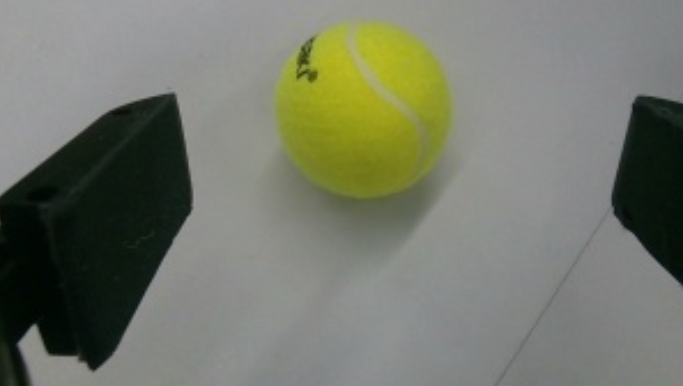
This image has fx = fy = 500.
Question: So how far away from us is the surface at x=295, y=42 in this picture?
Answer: 240 millimetres

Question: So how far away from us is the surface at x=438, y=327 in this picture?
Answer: 191 millimetres

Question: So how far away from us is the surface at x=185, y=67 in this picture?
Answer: 231 millimetres

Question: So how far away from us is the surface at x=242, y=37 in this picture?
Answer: 239 millimetres

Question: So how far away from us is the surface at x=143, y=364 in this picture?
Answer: 181 millimetres

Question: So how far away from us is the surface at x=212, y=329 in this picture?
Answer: 187 millimetres

